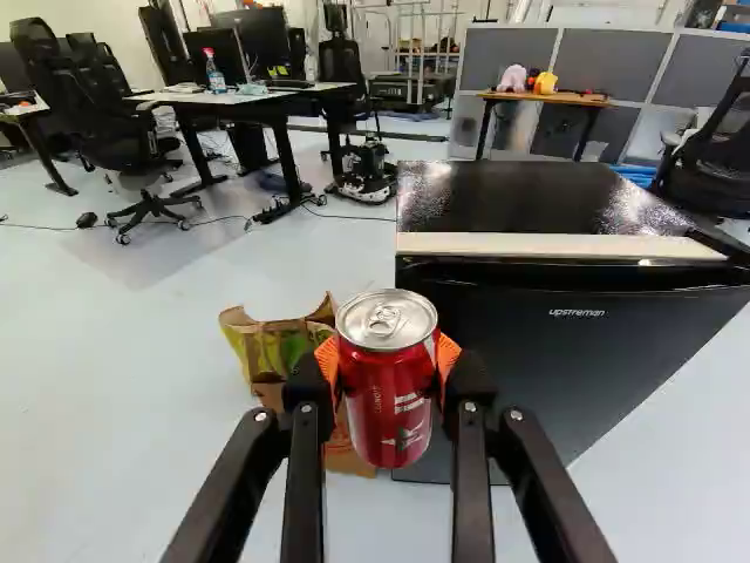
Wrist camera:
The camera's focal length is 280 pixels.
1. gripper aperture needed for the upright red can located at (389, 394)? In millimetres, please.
48 mm
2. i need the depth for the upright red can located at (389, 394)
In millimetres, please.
144 mm
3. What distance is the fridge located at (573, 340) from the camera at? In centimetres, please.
39.6 cm
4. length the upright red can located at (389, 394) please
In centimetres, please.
11.0 cm
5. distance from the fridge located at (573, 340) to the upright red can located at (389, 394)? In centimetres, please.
36.6 cm
